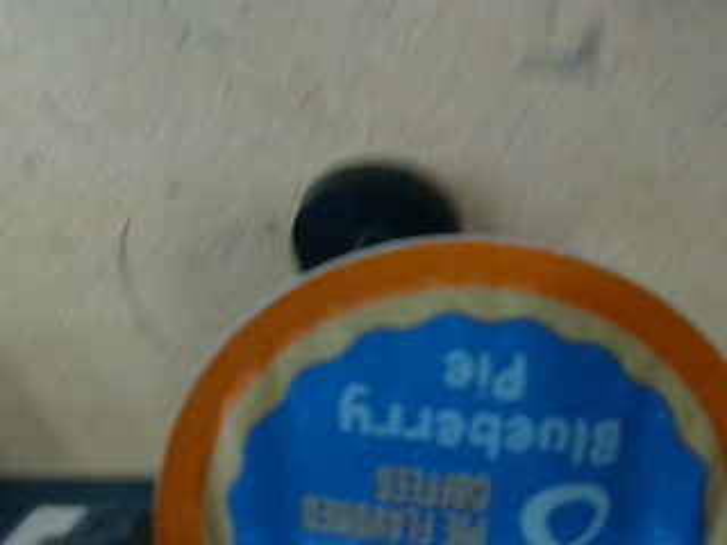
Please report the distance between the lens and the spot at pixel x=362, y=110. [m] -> 0.45 meters
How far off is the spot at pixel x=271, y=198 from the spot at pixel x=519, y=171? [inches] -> 7 inches
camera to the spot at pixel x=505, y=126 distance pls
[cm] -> 44 centimeters
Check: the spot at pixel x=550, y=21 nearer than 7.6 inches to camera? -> no
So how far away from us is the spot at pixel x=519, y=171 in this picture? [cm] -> 46 centimeters
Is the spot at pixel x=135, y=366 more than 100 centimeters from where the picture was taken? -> no
